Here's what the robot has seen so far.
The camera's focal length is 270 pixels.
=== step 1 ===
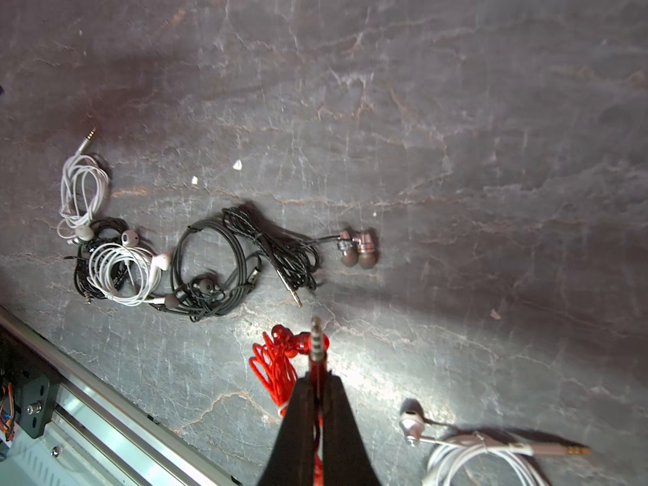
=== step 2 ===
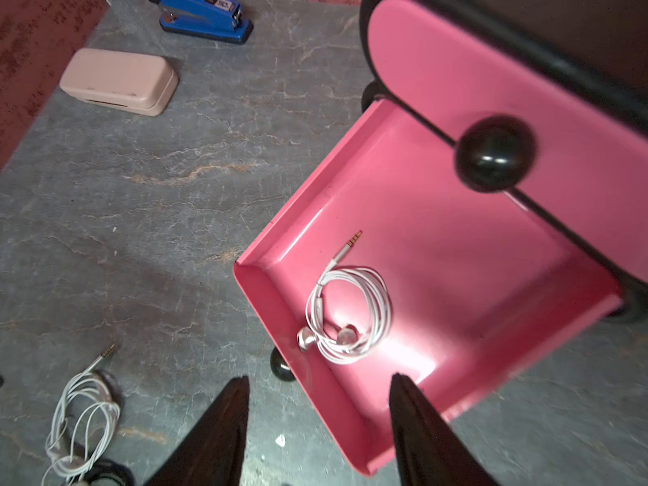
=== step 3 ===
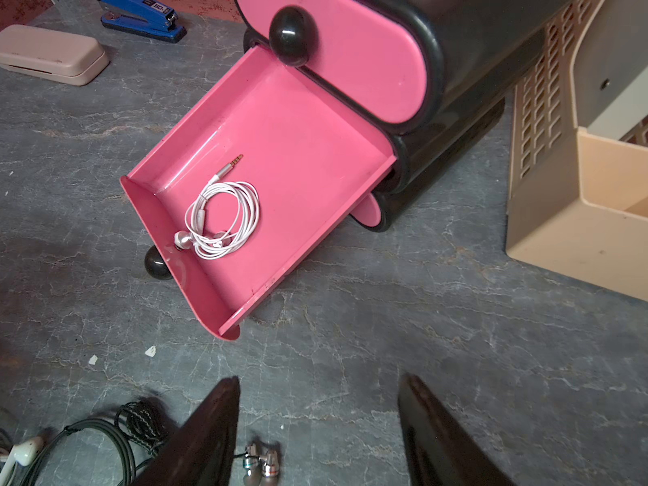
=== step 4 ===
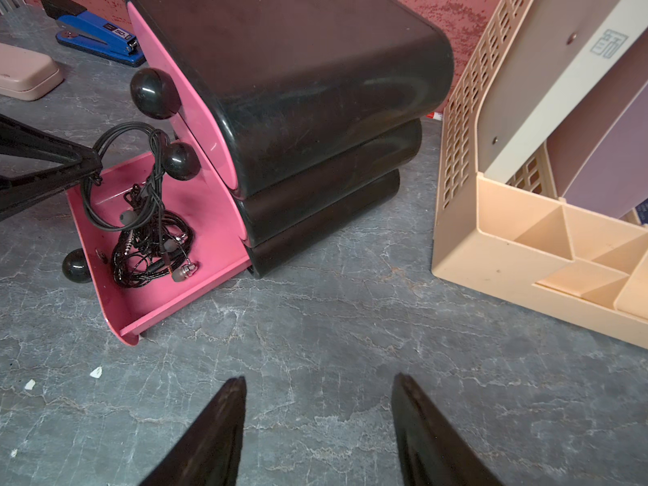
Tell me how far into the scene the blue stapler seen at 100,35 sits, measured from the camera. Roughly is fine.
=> about 41cm
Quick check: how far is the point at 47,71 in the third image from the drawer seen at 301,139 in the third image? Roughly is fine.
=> about 42cm
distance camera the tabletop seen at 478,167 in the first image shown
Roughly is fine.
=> about 18cm
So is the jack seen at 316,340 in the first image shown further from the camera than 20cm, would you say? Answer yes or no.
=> no
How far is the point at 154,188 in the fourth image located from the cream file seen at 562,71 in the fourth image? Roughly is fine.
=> about 33cm
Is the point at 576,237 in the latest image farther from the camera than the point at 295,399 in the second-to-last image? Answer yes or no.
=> yes
